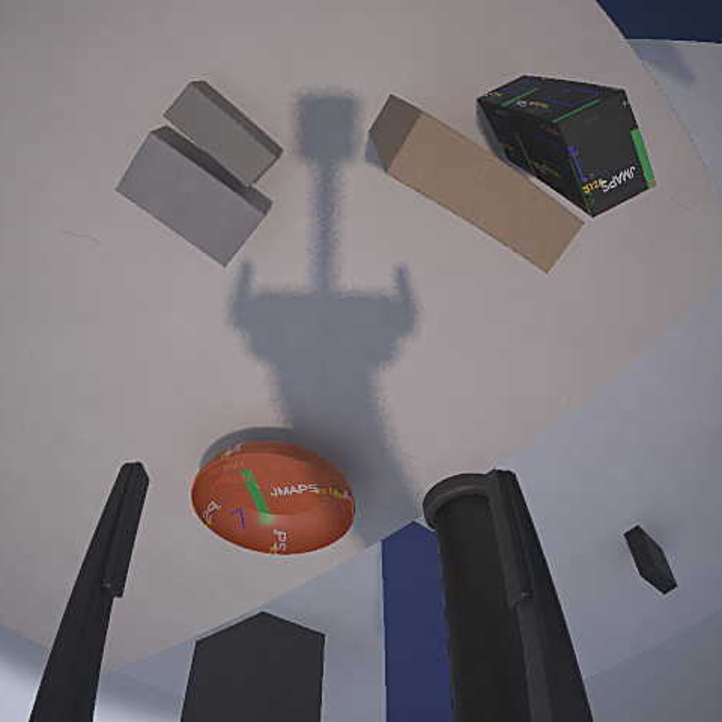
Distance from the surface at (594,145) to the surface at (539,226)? 46 millimeters.
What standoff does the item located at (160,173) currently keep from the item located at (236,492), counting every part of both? 166 millimeters.
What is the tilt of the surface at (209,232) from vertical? 90 deg.
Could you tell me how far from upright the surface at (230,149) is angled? 90 deg.
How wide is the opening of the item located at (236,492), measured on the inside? 159 millimeters.
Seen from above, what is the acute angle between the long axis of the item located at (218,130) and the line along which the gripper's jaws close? 44 deg.
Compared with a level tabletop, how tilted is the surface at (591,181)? 1 deg.
